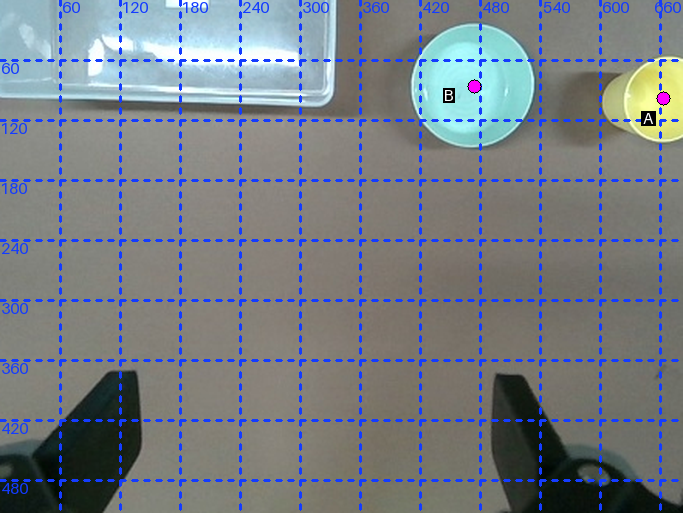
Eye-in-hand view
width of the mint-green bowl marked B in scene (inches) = 4.9
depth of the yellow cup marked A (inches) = 23.3
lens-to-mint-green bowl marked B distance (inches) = 24.9
